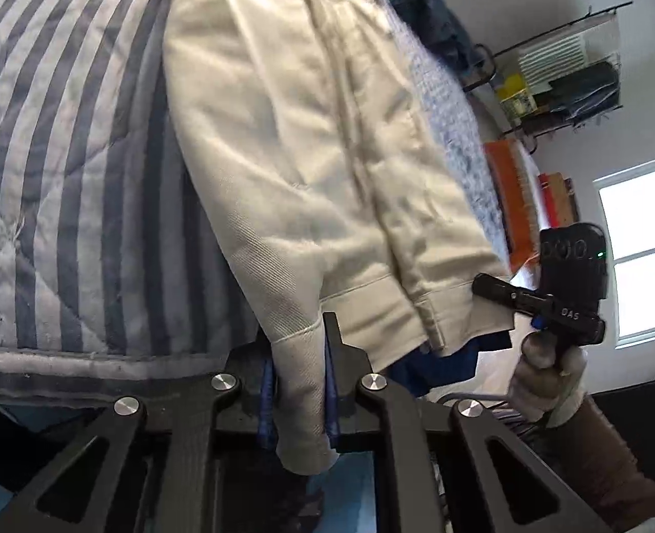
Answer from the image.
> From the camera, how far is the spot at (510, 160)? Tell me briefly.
1.78 meters or so.
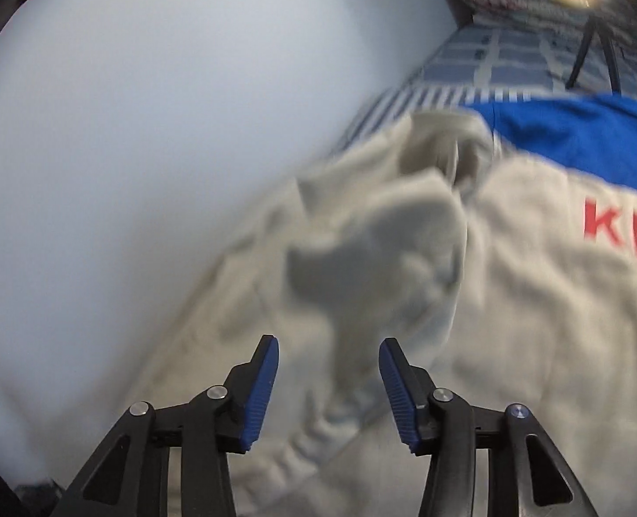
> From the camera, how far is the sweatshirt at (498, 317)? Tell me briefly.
0.16 meters or so.
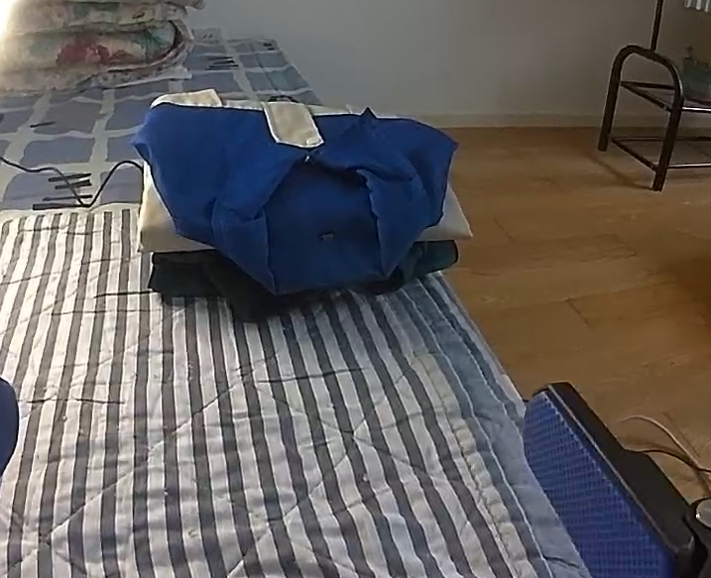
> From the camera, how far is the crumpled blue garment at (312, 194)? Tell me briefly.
0.56 meters or so.
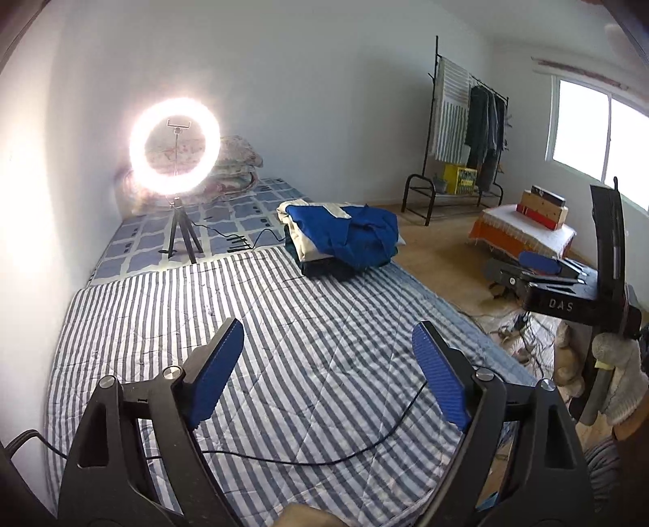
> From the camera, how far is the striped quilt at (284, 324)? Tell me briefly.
0.53 meters or so.
